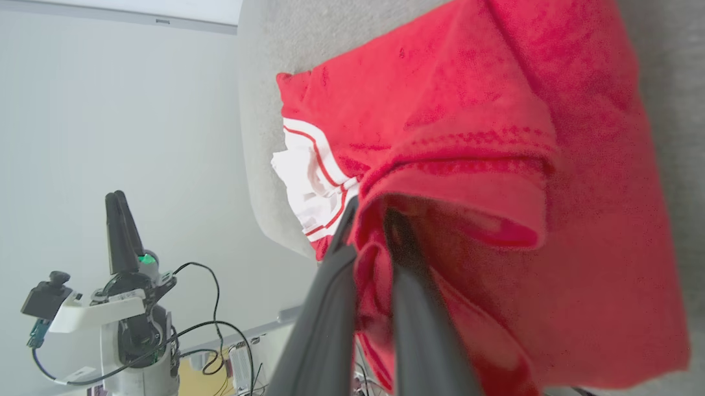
Q: Distance from camera to pixel 58,135 minus distance to pixel 683,132: what is it?
A: 23.7 in.
Q: What depth does the camera see pixel 166,331 at?
A: 15.0 in.
Q: 8 in — is pixel 105,309 closer than that to the camera? Return a boolean.
A: False
Q: How far into the scene is pixel 131,280, counting from the camera?
A: 13.5 in.
